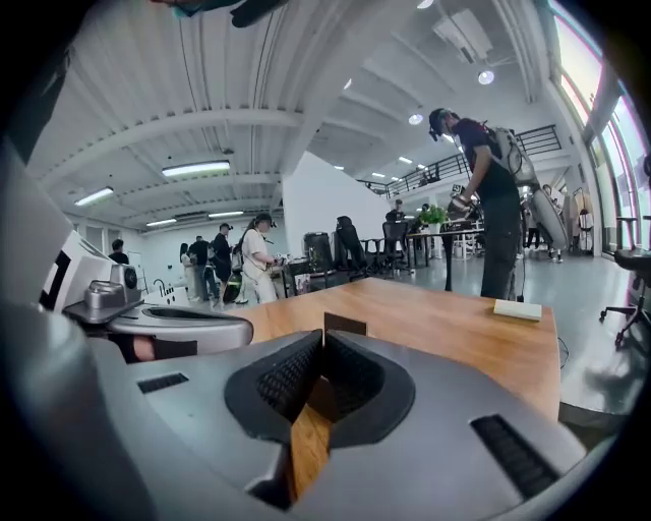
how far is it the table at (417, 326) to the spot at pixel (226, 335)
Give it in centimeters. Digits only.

49

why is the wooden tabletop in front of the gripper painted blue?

It isn't blue, the tabletop is a light brown wood color.

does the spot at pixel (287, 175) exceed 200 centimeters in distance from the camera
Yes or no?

Yes.

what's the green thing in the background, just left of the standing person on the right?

a potted plant

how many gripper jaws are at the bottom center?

There are two gripper jaws.

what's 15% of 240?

36

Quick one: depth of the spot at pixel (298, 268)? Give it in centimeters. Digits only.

177

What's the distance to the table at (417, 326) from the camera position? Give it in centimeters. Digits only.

40

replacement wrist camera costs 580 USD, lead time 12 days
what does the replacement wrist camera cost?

The replacement wrist camera costs 580 USD.

